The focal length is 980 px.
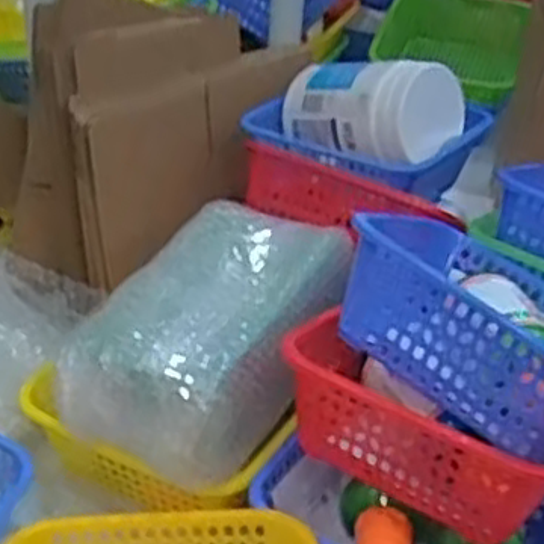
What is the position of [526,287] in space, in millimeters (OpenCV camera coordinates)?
(206, 14, 814)

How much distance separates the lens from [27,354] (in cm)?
85.0

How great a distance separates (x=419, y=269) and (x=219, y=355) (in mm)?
168

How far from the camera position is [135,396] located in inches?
28.11

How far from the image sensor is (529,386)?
24.79 inches

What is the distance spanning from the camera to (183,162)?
1.063 metres

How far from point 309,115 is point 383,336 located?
1.154 feet

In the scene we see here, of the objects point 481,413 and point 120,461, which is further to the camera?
point 120,461

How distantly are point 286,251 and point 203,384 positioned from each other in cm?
17.2

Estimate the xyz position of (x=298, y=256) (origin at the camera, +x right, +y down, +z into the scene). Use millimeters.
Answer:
(22, -13, 823)

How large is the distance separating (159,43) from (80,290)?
0.283 m

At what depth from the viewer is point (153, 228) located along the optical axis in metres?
1.108

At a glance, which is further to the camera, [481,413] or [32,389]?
[32,389]

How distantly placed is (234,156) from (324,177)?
0.569 ft

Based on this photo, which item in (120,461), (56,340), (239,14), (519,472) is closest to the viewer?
(519,472)

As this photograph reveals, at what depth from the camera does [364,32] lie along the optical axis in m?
1.727

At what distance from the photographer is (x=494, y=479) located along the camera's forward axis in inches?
24.88

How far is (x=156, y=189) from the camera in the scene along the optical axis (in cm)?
108.3

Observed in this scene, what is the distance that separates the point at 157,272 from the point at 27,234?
0.287m

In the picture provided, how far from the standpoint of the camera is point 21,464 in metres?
0.736

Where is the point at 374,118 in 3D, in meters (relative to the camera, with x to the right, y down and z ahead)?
(0.094, -0.142, 0.937)

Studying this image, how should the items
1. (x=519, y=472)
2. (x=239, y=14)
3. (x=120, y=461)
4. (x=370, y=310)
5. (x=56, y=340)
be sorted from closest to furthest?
(x=519, y=472) < (x=370, y=310) < (x=120, y=461) < (x=56, y=340) < (x=239, y=14)

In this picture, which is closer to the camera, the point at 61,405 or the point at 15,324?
the point at 61,405
